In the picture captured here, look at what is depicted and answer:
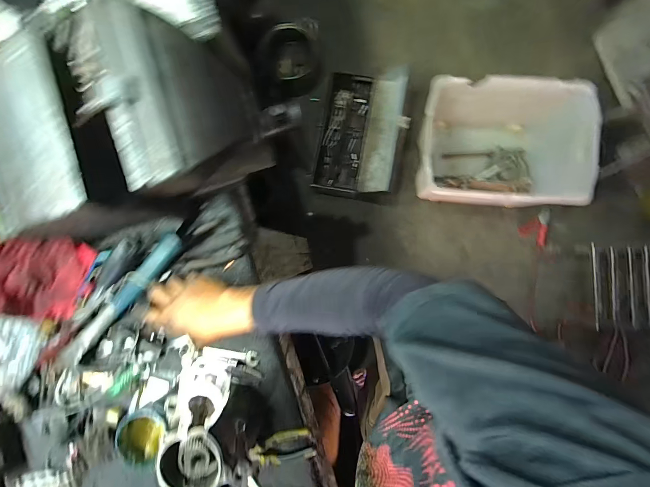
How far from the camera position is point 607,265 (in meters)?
1.18

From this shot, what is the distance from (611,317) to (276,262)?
4.413 ft

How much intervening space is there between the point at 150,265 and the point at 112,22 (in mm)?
331

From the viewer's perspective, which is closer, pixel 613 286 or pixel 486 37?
pixel 613 286

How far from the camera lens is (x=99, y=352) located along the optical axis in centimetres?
57.9

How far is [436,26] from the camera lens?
4.863ft

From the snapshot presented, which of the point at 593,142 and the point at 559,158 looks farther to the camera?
the point at 559,158

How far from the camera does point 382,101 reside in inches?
48.47

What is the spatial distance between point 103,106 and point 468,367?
39.7 centimetres

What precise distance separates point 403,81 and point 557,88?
1.794 feet

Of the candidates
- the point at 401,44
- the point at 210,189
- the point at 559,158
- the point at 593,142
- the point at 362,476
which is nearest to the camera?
the point at 362,476

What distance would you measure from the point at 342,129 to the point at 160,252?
112.3cm

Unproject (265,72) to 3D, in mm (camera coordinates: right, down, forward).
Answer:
(-241, -699, 1248)

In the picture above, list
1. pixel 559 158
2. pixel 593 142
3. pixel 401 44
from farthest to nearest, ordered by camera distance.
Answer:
1. pixel 401 44
2. pixel 559 158
3. pixel 593 142

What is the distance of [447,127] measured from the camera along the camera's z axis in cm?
137.2

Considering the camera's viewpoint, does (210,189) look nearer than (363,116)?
Yes

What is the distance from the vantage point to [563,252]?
52.73 inches

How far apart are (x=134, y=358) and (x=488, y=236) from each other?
4.590 feet

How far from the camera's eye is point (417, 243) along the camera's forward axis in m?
1.40

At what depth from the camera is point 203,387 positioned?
1.306 feet

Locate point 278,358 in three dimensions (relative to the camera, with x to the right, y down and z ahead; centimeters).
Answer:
(-8.9, 21.8, 58.0)

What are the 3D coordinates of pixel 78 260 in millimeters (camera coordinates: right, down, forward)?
(-418, 29, 520)

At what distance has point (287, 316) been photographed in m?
0.36
